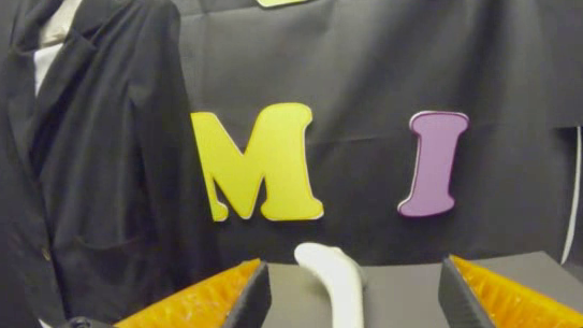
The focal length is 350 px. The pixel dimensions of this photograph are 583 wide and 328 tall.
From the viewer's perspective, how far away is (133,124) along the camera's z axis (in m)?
0.379

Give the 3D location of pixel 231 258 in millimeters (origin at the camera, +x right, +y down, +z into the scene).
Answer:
(-156, 268, 840)

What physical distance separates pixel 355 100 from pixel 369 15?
0.748 feet

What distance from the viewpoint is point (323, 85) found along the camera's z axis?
0.749 m

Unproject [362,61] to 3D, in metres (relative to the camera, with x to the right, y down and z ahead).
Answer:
(0.150, -0.255, 0.726)

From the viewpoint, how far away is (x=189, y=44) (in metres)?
0.809

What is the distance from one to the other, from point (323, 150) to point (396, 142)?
16.4 cm

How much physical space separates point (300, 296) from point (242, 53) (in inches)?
24.10

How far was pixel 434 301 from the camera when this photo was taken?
0.402 metres

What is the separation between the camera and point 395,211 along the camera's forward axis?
0.794m

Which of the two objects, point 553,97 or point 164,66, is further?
point 553,97

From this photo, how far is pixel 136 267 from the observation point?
380 mm

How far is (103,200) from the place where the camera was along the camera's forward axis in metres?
0.378

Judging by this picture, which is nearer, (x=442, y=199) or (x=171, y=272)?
(x=171, y=272)

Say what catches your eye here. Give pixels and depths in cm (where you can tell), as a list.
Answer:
- garment steamer handle (338, 310)
- dark jacket (116, 165): 37.7 cm

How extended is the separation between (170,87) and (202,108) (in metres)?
0.411

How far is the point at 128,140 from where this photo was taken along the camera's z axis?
1.236 ft

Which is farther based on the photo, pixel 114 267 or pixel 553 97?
pixel 553 97
